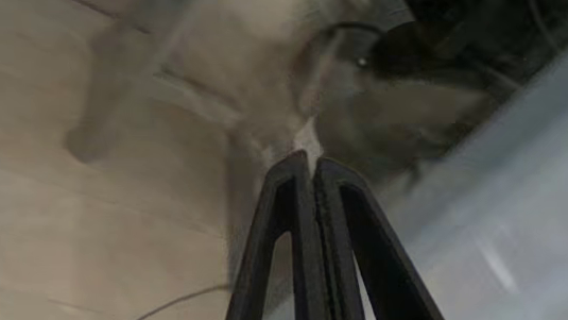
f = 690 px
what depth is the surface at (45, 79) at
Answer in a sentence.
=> The camera is separated from the surface at (45, 79) by 1.72 m.
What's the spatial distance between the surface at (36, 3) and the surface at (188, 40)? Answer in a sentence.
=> The distance separating the surface at (36, 3) and the surface at (188, 40) is roughly 0.54 m.
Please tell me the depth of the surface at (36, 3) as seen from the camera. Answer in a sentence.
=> The z-distance from the camera to the surface at (36, 3) is 1.86 m.
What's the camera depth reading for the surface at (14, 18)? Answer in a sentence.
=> The surface at (14, 18) has a depth from the camera of 1.77 m.
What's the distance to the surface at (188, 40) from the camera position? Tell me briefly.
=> The surface at (188, 40) is at a depth of 1.60 m.
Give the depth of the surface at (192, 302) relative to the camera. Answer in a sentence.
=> The camera's distance to the surface at (192, 302) comes out to 1.61 m.
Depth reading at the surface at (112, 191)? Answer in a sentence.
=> The surface at (112, 191) has a depth from the camera of 1.65 m.
